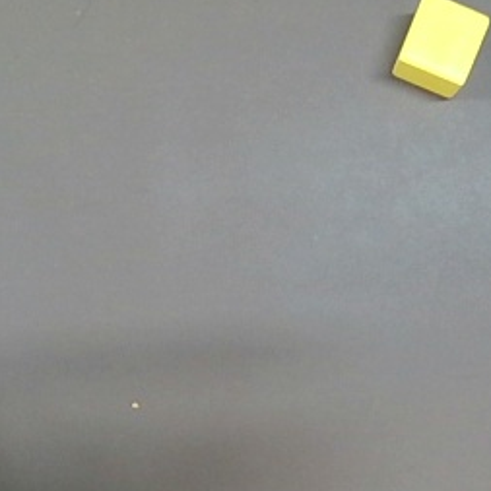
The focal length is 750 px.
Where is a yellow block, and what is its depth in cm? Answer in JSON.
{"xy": [447, 32], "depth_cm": 51.6}
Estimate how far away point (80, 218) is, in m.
0.581
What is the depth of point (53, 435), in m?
0.603
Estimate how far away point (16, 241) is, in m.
0.584
